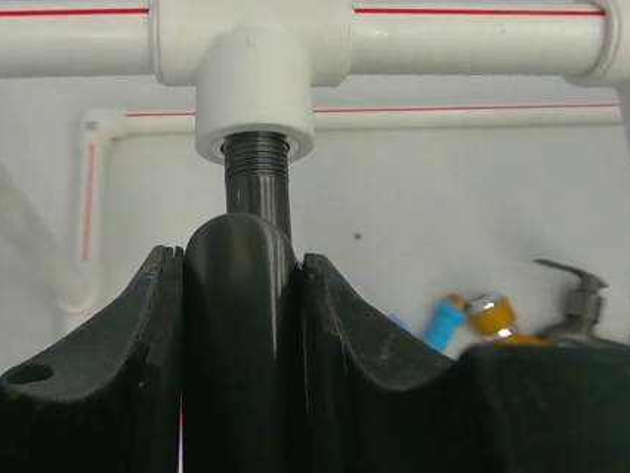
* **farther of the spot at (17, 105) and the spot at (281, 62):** the spot at (17, 105)
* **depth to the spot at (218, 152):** 0.180 metres
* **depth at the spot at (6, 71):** 0.176 metres
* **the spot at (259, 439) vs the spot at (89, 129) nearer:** the spot at (259, 439)
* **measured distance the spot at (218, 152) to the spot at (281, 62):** 0.034 metres
